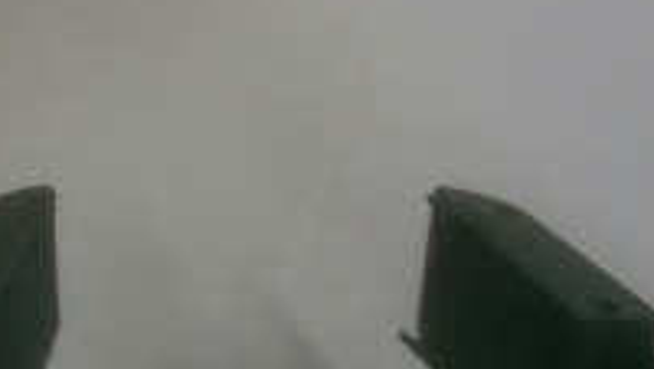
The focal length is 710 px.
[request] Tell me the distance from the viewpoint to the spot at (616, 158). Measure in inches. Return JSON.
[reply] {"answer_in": 7.3}
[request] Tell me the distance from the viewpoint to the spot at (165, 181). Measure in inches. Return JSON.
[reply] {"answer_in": 6.1}
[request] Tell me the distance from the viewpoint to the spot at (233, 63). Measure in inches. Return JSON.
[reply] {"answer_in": 6.9}
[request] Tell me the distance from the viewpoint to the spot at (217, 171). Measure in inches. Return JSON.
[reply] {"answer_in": 6.2}
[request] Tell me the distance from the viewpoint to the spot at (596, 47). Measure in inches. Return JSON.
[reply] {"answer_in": 8.1}
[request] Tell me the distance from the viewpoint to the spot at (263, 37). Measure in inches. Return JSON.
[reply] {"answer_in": 7.2}
